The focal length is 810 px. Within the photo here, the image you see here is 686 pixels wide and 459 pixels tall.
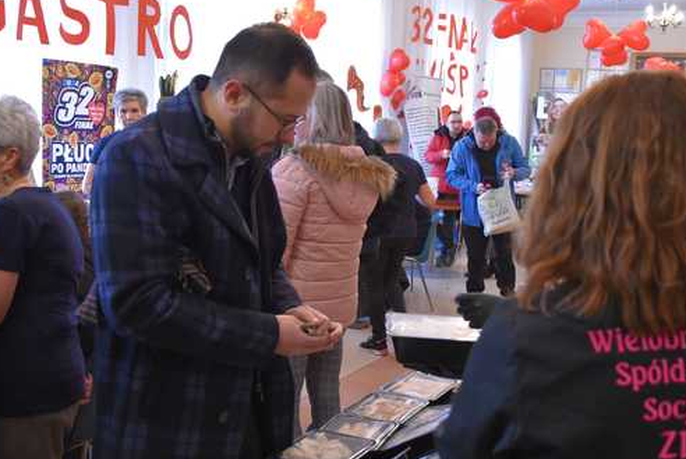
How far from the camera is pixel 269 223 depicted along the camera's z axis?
168 cm

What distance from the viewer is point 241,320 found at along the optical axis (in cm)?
143

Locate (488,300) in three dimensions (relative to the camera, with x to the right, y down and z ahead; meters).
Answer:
(0.31, 0.15, 1.73)

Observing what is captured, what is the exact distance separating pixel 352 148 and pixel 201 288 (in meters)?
1.24

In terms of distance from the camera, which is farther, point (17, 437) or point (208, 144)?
point (17, 437)

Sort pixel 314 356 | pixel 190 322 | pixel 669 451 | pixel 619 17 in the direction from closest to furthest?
pixel 669 451 → pixel 190 322 → pixel 314 356 → pixel 619 17

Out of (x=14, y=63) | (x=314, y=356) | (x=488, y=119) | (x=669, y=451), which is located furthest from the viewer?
(x=488, y=119)

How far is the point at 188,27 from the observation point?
5.75 m

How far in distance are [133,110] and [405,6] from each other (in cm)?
501

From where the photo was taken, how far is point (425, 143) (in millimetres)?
8979

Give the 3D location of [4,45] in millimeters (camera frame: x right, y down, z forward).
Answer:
(-1810, -987, 4442)

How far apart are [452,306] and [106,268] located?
5094 millimetres

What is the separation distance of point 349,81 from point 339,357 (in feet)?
17.6

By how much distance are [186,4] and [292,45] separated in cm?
452

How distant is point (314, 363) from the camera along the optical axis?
2695 mm

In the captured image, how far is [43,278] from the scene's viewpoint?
1997 mm

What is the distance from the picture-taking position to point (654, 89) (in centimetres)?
91

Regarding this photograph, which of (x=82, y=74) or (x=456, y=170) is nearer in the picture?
(x=82, y=74)

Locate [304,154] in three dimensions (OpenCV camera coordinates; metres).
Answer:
(-0.12, -0.24, 2.54)

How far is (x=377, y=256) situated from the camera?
4616 mm

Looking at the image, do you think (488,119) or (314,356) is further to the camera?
(488,119)

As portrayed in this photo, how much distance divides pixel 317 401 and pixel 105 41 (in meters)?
3.22

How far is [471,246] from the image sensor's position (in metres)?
6.06
